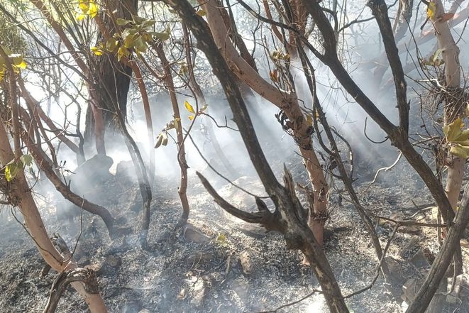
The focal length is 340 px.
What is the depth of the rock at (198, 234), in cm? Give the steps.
Edges: (185, 226), (209, 241)
True span ~ 33.3 cm
Span in pixels = sqrt((209 - 185)**2 + (241 - 226)**2) = 28 px
Distance = focal length * true span / span in pixels = 340 * 33.3 / 28 = 404.4 cm
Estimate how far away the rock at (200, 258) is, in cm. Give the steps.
Edges: (187, 263), (213, 252)
True span ~ 31.4 cm
Span in pixels = sqrt((213 - 187)**2 + (263 - 252)**2) = 28 px
Distance = focal length * true span / span in pixels = 340 * 31.4 / 28 = 381.3 cm
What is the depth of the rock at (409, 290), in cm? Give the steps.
Edges: (417, 279), (404, 301)
True span ~ 20.3 cm
Span in pixels = sqrt((417 - 404)**2 + (301 - 279)**2) = 26 px
Distance = focal length * true span / span in pixels = 340 * 20.3 / 26 = 265.5 cm
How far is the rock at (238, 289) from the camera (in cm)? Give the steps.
Edges: (241, 277), (241, 299)
True span ~ 21.3 cm
Span in pixels = 299 - 277 = 22 px
Distance = focal length * true span / span in pixels = 340 * 21.3 / 22 = 329.2 cm
